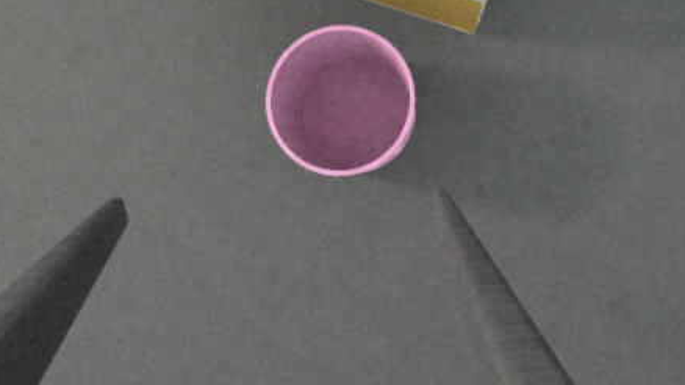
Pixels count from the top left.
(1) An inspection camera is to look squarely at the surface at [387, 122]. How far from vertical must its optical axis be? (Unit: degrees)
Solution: 0°.
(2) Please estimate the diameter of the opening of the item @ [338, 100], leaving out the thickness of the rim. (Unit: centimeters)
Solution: 4.6cm.
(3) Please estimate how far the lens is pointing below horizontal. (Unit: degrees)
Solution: 80°.
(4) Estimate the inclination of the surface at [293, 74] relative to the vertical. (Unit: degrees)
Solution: 2°.
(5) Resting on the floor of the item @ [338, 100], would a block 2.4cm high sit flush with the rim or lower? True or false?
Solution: True.
